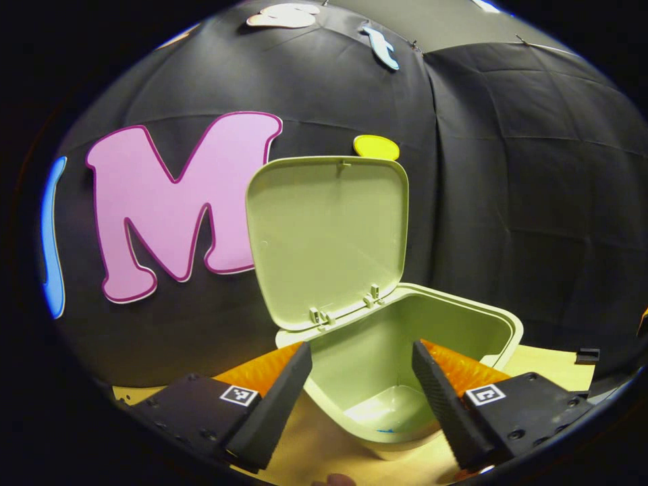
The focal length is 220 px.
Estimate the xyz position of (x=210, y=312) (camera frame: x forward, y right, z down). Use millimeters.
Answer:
(311, -196, 129)

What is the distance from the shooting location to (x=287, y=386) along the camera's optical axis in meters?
0.09

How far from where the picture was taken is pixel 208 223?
11.57 inches

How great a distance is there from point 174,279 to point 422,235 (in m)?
0.62

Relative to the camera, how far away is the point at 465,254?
2.106 feet

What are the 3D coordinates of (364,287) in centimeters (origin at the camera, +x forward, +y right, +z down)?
(24.3, 4.6, 5.8)

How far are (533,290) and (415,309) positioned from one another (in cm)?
62.1

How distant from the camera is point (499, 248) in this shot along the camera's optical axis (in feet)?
1.82

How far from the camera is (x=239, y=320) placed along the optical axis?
0.34 m

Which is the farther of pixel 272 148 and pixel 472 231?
pixel 472 231

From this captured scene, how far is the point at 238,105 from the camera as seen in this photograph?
0.27 metres

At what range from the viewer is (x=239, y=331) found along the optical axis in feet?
1.12

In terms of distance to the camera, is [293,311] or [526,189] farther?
[526,189]

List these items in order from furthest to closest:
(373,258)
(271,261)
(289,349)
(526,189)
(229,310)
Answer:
1. (526,189)
2. (229,310)
3. (373,258)
4. (271,261)
5. (289,349)

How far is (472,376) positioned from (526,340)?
32.72 inches

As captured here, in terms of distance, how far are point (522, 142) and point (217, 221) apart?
872 millimetres

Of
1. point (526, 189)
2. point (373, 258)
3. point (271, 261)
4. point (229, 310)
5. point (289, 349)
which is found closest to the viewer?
point (289, 349)

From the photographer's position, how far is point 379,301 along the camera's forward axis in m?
0.25

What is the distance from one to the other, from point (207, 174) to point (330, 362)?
34.3cm

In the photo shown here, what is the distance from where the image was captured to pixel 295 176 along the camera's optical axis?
174mm

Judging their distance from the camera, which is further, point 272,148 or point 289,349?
point 272,148

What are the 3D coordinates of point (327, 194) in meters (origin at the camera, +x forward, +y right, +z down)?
(0.195, 0.002, -0.050)

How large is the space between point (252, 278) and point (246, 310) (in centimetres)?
7.0
